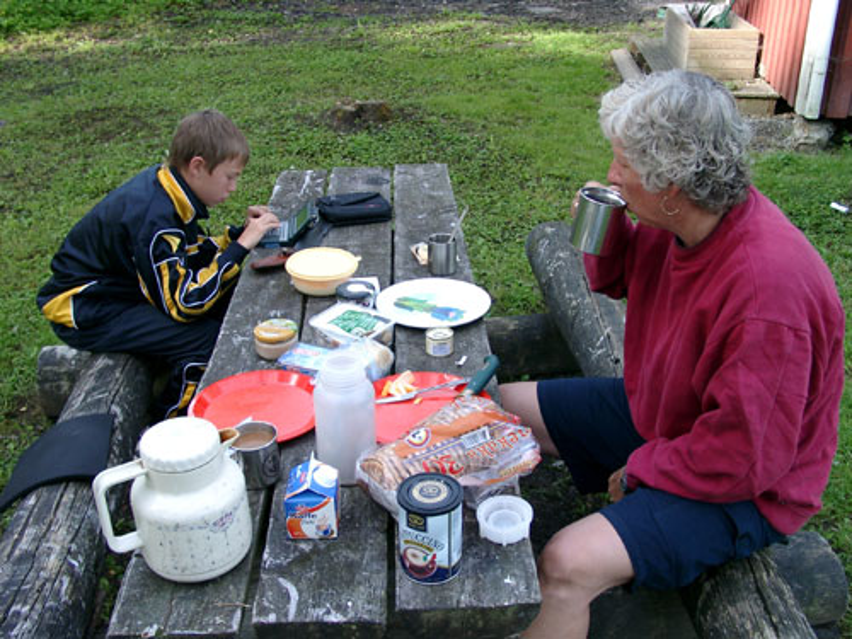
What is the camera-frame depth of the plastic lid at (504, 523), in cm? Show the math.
Edges: (476, 517), (533, 517)
Physical span across the view ≈ 12.5 cm
Apparent span = 533 − 476 = 57 px
Focal length ≈ 780 px
Distance from the camera = focal length × physical span / apparent span = 780 × 12.5 / 57 = 171.1 cm
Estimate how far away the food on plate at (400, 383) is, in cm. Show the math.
Edges: (381, 391), (414, 380)
Physical span across the view ≈ 9.7 cm
Apparent span = √((414 − 381)² + (391 − 380)²) = 35 px
Distance from the camera = focal length × physical span / apparent span = 780 × 9.7 / 35 = 216.2 cm
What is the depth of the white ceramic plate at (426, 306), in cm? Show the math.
Edges: (375, 305), (492, 300)
Physical span across the view ≈ 39.7 cm
Apparent span = √((492 − 375)² + (305 − 300)²) = 117 px
Distance from the camera = focal length × physical span / apparent span = 780 × 39.7 / 117 = 264.7 cm
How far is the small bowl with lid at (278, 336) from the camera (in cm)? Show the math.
Edges: (253, 338), (298, 338)
Physical span across the view ≈ 13.8 cm
Apparent span = 298 − 253 = 45 px
Distance from the camera = focal length × physical span / apparent span = 780 × 13.8 / 45 = 239.2 cm
